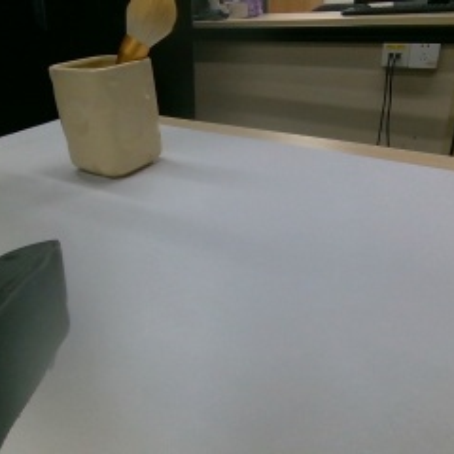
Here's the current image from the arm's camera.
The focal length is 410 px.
Is the cup at 104,91's width bigger than 5.7 centimeters? (Y/N)
Y.
